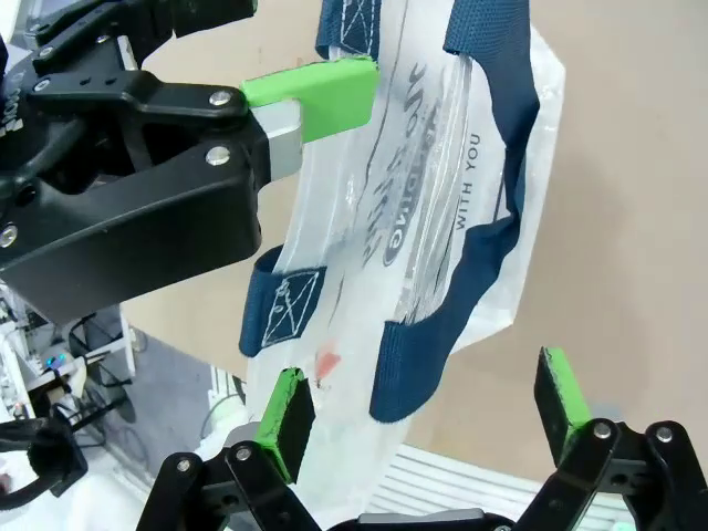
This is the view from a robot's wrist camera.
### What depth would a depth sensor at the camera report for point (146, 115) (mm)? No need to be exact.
approx. 84 mm

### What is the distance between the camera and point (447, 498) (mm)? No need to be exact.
approx. 409 mm

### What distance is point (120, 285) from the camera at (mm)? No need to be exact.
approx. 87 mm

